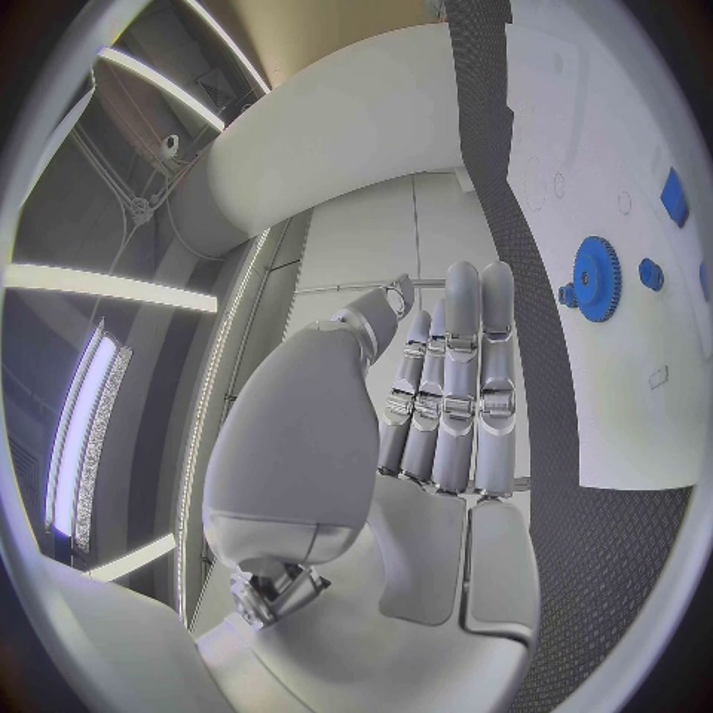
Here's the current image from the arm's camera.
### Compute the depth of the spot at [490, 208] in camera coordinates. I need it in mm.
361

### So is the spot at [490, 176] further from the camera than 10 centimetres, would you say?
yes

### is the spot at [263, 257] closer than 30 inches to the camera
no

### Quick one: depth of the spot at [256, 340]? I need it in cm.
166.2

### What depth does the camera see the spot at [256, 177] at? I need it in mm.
1014

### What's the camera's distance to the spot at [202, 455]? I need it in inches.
48.5

